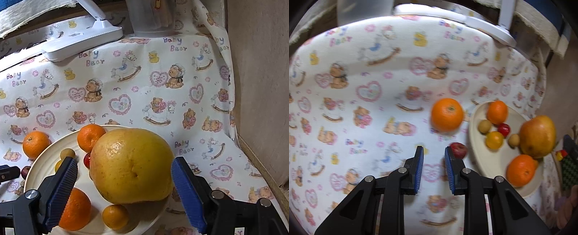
nearest to cam (the loose orange at [36, 144]|the small red fruit at [26, 171]): the small red fruit
nearest to cam (the big yellow pomelo at [132, 166]|the spot at [63, 173]): the spot at [63, 173]
nearest to cam (the white desk lamp at [82, 44]|the small yellow-orange fruit at [115, 216]): the small yellow-orange fruit
